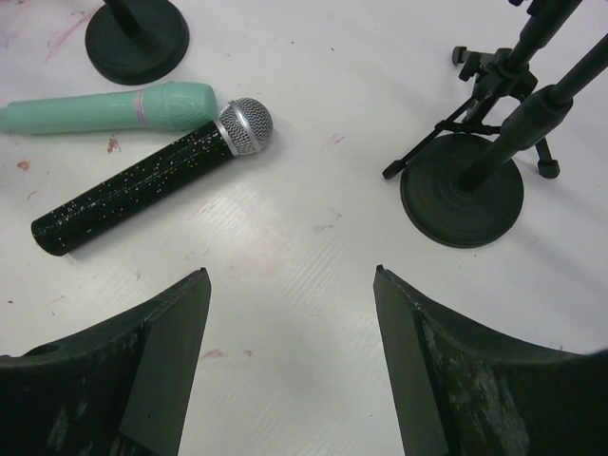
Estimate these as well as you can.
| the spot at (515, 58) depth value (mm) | 257 |
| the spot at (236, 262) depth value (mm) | 341 |
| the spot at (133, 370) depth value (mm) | 84 |
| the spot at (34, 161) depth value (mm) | 375 |
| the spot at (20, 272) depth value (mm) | 347 |
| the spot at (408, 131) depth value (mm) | 368 |
